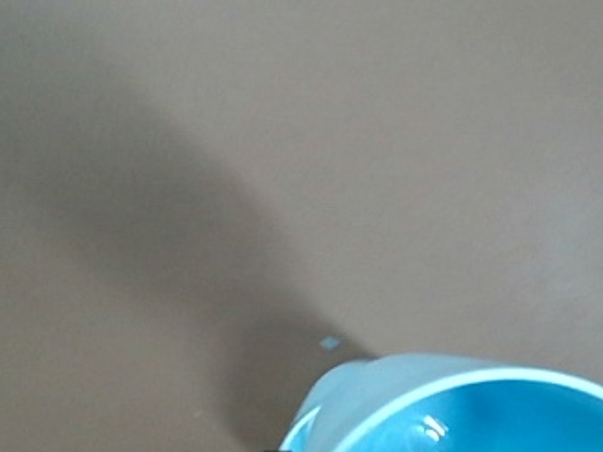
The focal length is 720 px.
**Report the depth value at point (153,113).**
0.349 meters

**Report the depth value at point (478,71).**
0.339 meters

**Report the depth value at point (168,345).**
0.358 meters

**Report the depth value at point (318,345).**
0.354 meters

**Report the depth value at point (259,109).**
0.346 meters

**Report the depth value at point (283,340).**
0.355 meters

